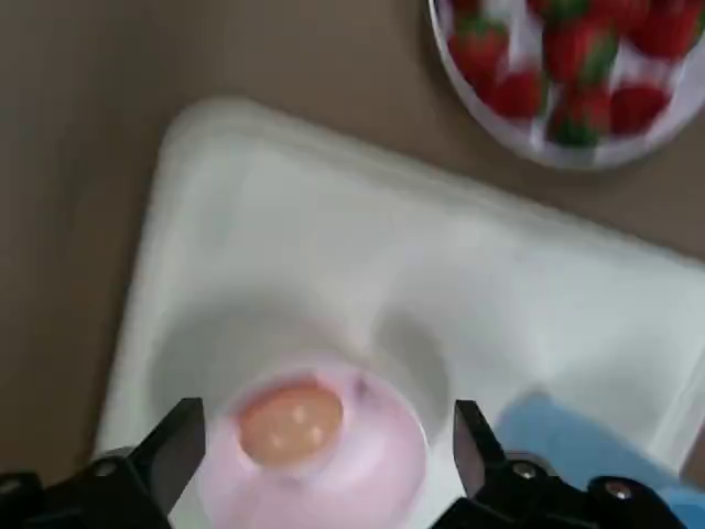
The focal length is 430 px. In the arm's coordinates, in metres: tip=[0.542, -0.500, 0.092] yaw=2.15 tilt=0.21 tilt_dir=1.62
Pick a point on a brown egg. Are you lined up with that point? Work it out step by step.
Brown egg: at (292, 421)
Going straight down, the gripper lands at: (313, 322)
Error right in the picture: about -0.014 m
Error up in the picture: about -0.045 m
Picture right, in the arm's axes = (cos(yaw), sin(yaw)) = (cos(2.15), sin(2.15)) = (-0.547, 0.837)
Picture up, in the arm's axes = (-sin(yaw), cos(yaw)) = (-0.837, -0.547)
Move = error right * picture right + error up * picture up = -0.014 * (-0.547, 0.837) + (-0.045) * (-0.837, -0.547) = (0.045, 0.013) m
Target = tip + move = (0.542, -0.500) + (0.045, 0.013) = (0.587, -0.487) m
Distance to move = sqrt(0.045^2 + 0.013^2) = 0.047 m
Lined up (within 0.02 m)? 0.047 >= 0.02, so no
